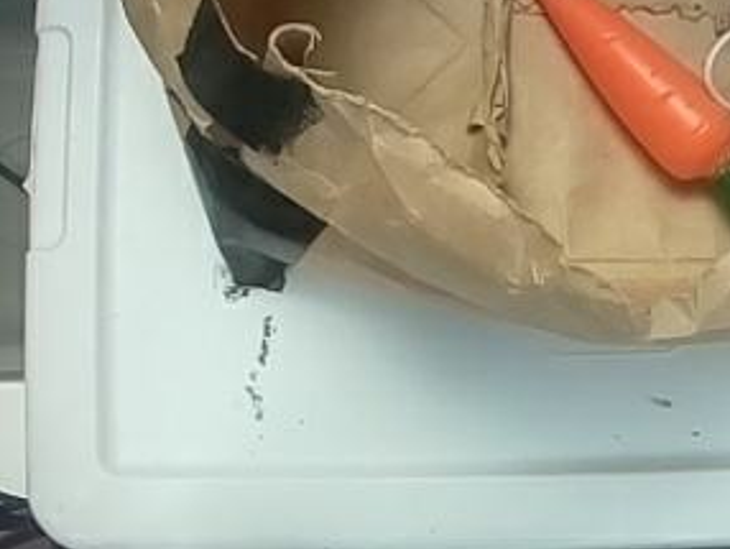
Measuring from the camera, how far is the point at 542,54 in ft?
0.980

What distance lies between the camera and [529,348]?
0.286 metres

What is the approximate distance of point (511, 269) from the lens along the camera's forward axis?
0.560 feet

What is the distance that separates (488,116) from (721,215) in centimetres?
8.8

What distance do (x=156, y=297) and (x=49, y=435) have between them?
0.063 m

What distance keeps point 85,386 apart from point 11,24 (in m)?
0.181

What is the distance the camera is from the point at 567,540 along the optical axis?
27.4cm

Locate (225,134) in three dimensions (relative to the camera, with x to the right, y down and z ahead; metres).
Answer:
(-0.030, -0.030, 0.190)

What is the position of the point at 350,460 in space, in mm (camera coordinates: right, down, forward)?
(-6, 64, 291)

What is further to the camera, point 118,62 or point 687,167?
point 118,62

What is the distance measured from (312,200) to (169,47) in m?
0.045

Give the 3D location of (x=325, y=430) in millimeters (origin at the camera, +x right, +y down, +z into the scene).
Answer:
(-14, 54, 294)

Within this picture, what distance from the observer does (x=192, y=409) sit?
11.93 inches

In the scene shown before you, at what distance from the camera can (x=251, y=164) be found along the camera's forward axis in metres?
0.196

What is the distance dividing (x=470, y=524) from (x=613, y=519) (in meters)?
0.049

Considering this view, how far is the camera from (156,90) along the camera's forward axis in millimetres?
322

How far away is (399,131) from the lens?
0.577 feet

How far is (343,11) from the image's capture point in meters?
0.313

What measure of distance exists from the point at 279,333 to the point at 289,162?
12.6 cm
